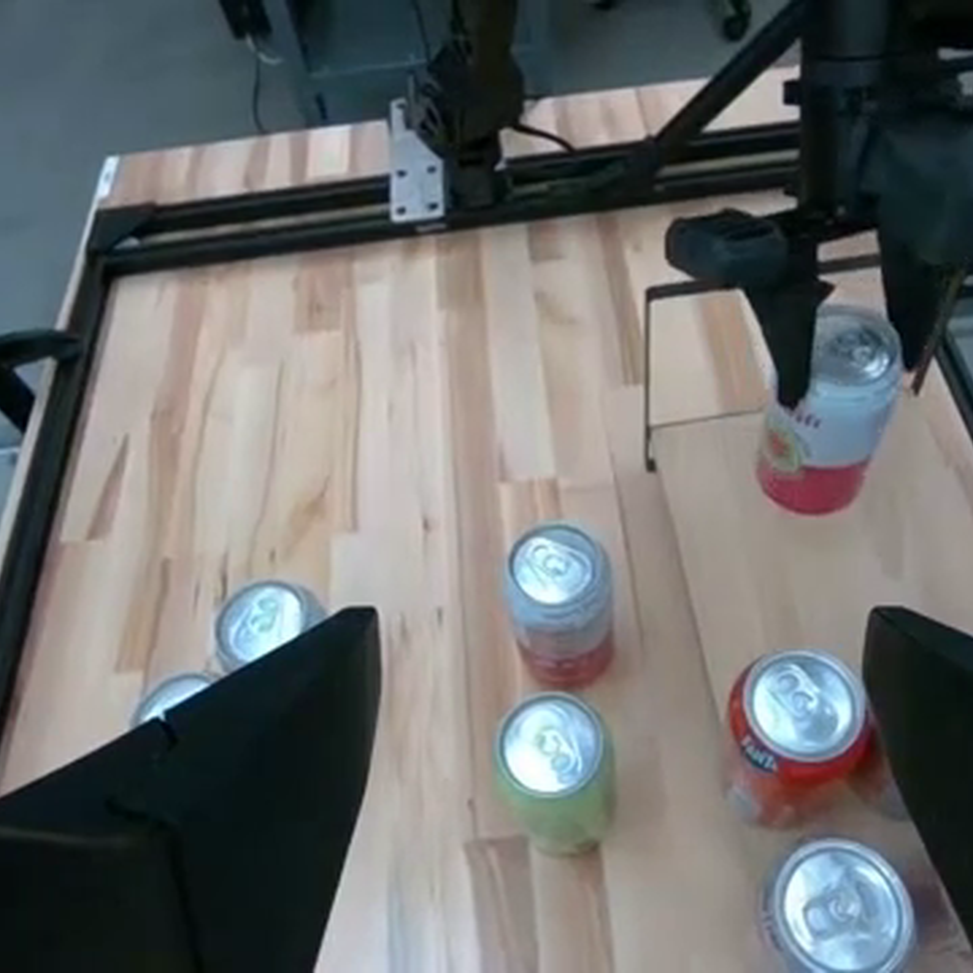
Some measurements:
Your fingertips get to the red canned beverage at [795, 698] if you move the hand 105 mm right, 168 mm down and 250 mm forward.
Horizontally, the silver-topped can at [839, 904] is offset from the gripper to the right.
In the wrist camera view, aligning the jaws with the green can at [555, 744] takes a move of 5 mm left and 213 mm down.
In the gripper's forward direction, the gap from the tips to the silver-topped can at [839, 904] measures 177 mm.
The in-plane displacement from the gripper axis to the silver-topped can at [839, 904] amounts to 108 mm right and 217 mm down.
